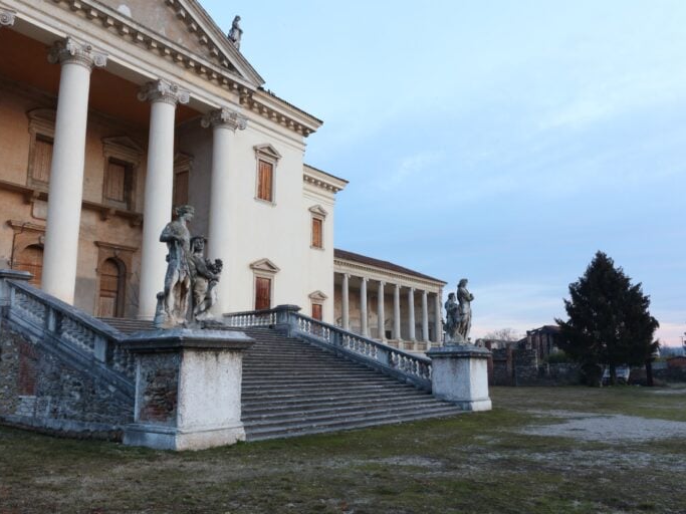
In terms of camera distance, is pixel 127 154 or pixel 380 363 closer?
pixel 380 363

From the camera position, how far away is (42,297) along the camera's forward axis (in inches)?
476

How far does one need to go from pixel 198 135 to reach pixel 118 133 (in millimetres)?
3253

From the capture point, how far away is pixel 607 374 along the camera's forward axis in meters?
38.9

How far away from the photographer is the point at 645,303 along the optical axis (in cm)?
3634

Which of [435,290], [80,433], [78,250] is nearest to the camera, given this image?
[80,433]

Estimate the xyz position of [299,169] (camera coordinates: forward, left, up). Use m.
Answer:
(27.70, 2.10, 4.27)

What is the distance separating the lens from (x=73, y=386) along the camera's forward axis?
1066 centimetres

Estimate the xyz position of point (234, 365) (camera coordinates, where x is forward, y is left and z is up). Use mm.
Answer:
(9905, 1882, -1891)

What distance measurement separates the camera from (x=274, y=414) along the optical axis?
1149 cm

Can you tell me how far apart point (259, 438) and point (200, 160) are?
53.4 feet

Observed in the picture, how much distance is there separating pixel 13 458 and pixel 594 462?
8.49 metres

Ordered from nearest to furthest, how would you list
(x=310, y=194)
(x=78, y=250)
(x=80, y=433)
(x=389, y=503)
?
(x=389, y=503)
(x=80, y=433)
(x=78, y=250)
(x=310, y=194)

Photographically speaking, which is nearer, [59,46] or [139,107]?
[59,46]

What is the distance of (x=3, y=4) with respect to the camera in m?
16.4

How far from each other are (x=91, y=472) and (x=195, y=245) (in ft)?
13.8

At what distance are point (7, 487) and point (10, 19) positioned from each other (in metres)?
14.9

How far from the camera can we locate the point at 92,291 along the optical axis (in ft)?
72.5

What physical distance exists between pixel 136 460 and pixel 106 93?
1811 cm

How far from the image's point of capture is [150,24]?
2047cm

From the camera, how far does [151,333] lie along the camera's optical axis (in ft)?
31.5

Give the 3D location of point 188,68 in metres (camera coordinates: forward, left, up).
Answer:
(21.49, 5.82, 7.08)

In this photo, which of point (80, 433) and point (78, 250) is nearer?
point (80, 433)
